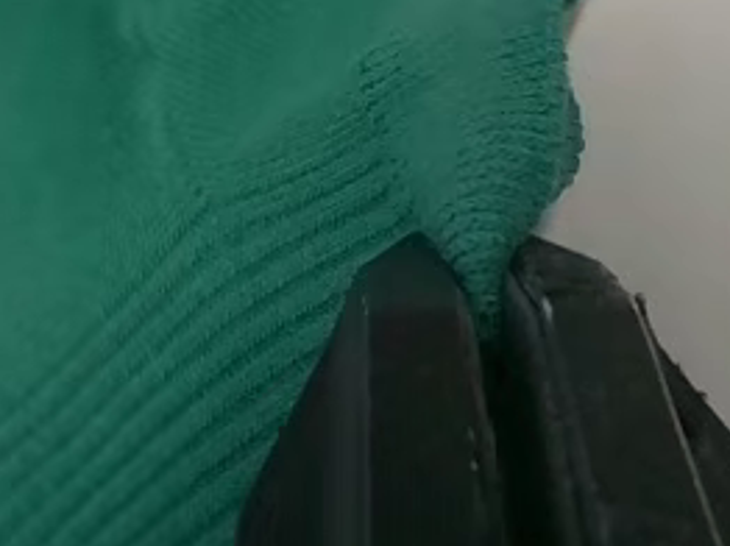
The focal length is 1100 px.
Taking depth into account, the sock near (x=34, y=327) and point (x=151, y=511) are 0.025 metres apart.
The distance from the camera to the sock near (x=34, y=327) comes out to 0.109 metres.
Seen from the camera, point (x=32, y=279) lies at a depth of 0.114 metres.
Point (x=313, y=149) sits 0.108 metres from the camera.
Point (x=313, y=399) lies at roughly 0.073 metres from the camera.
